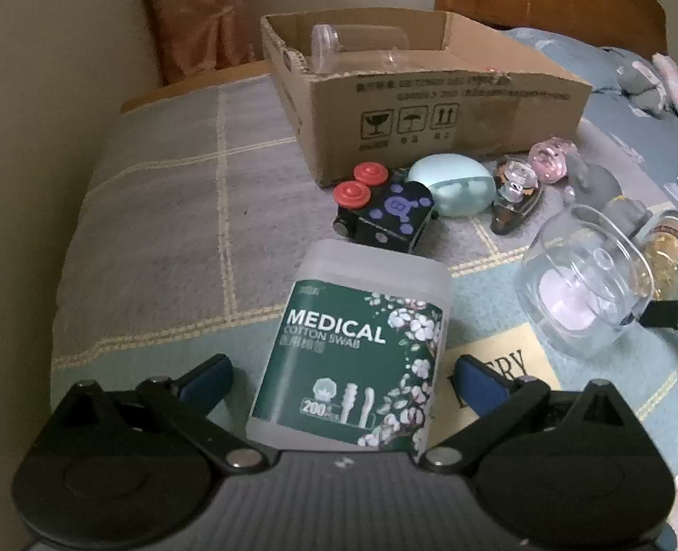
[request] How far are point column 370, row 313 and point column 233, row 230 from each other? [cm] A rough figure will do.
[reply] 12cm.
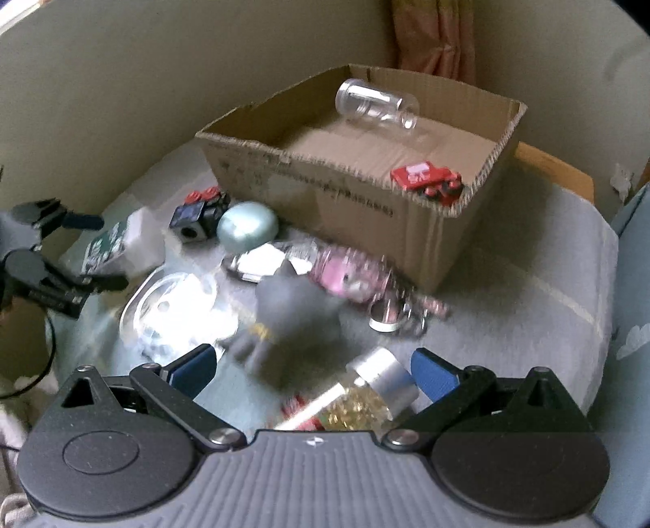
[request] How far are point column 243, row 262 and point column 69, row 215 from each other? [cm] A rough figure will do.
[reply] 22cm.
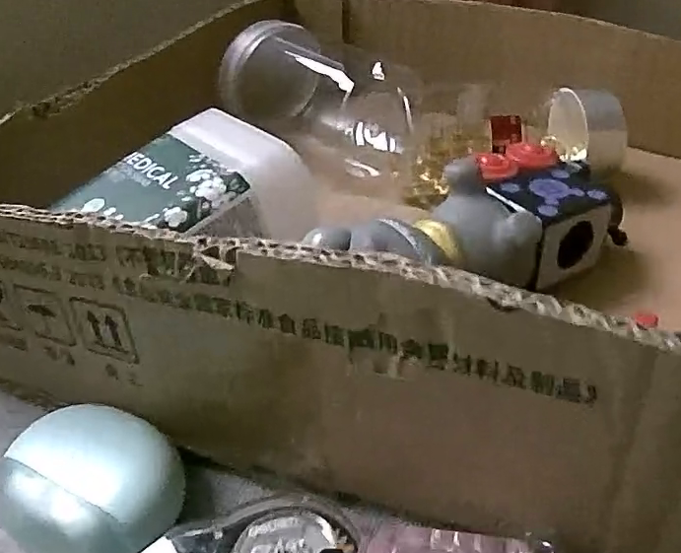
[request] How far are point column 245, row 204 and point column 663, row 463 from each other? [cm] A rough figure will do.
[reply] 14cm.
